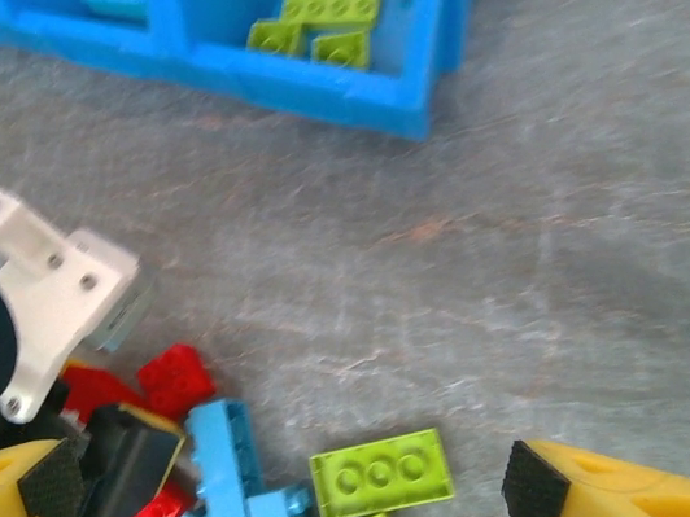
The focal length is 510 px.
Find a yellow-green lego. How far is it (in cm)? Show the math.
Pixel: (345, 1)
Edge pixels: (284, 1), (380, 1)
Size in the image = 380 - 284 = 96 px
Real size: about 6.4 cm
Distance = focal length * real size / size in the image = 510 * 6.4 / 96 = 34.0 cm
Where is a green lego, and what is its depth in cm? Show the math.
Pixel: (397, 472)
Edge pixels: (316, 489), (445, 462)
Size in the image = sqrt((445 - 316)^2 + (489 - 462)^2) = 132 px
Real size: about 6.5 cm
Distance = focal length * real size / size in the image = 510 * 6.5 / 132 = 25.1 cm
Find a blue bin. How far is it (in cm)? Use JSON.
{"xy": [190, 43], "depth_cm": 29.1}
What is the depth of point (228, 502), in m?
0.245
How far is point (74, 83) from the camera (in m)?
0.396
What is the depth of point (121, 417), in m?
0.224
